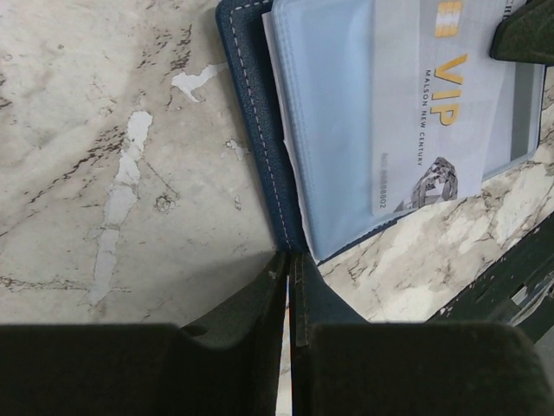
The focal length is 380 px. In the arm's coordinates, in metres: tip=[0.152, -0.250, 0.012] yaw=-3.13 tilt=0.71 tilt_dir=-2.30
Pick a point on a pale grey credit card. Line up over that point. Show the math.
Pale grey credit card: at (436, 121)
Where the gripper would land: (285, 255)
Error right in the image: about 0.063 m
Error up in the image: about 0.050 m
Image right, in the arm's axes = (cos(yaw), sin(yaw)) = (cos(-3.13), sin(-3.13)) = (-1.000, -0.012)
Image up, in the arm's axes = (-sin(yaw), cos(yaw)) = (0.012, -1.000)
Move = error right * image right + error up * image up = 0.063 * (-1.000, -0.012) + 0.050 * (0.012, -1.000) = (-0.062, -0.051) m
Target = tip + move = (0.152, -0.250) + (-0.062, -0.051) = (0.090, -0.301) m
Distance to move = sqrt((-0.062)^2 + (-0.051)^2) = 0.080 m
Lined up to begin with (within 0.02 m)? 0.080 >= 0.02, so no
